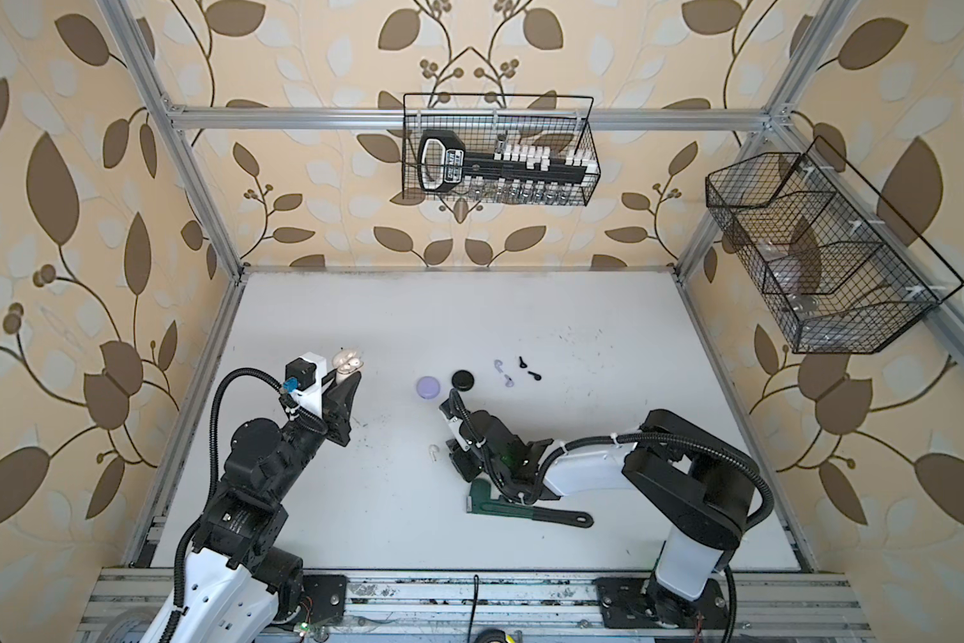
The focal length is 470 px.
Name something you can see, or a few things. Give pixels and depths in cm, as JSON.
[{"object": "black socket set holder", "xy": [445, 163], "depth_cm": 85.1}, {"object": "purple round charging case", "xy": [427, 387], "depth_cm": 99.5}]
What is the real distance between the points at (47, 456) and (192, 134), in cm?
65.9
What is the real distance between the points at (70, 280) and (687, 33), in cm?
109.9
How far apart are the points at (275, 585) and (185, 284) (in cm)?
68.7
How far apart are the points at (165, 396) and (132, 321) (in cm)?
18.7
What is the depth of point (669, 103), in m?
0.925
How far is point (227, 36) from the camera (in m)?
0.836
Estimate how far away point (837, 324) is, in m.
0.639
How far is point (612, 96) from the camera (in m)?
0.915
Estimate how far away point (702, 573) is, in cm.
56.8
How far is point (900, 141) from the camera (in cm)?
68.9
